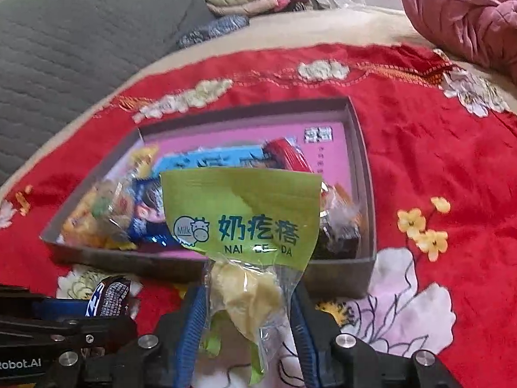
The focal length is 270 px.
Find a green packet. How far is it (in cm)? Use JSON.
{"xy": [259, 218], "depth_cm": 11.3}
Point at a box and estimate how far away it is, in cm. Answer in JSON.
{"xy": [326, 129], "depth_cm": 28.4}
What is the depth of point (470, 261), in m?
0.14
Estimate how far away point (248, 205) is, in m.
0.12
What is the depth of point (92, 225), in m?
0.22
